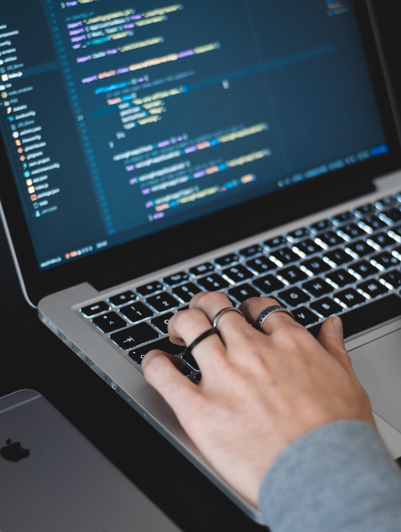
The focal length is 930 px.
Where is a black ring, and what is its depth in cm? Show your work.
Pixel: (201, 338)
Edges: (185, 350), (216, 328)
Size in the image = √((216 - 185)² + (350 - 328)²) = 38 px
Real size ≈ 1.8 cm
Depth = focal length · real size / size in the image = 930 · 1.8 / 38 = 44.1 cm
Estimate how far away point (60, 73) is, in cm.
52.7
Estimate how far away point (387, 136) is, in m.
0.631
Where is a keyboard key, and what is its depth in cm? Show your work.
Pixel: (155, 345)
Edges: (128, 354), (183, 346)
Size in the image = √((183 - 128)² + (354 - 346)²) = 56 px
Real size ≈ 2.9 cm
Depth = focal length · real size / size in the image = 930 · 2.9 / 56 = 48.2 cm
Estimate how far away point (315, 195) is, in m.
0.606
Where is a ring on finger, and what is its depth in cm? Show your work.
Pixel: (269, 313)
Edges: (254, 322), (285, 307)
Size in the image = √((285 - 254)² + (322 - 307)²) = 34 px
Real size ≈ 1.7 cm
Depth = focal length · real size / size in the image = 930 · 1.7 / 34 = 46.5 cm
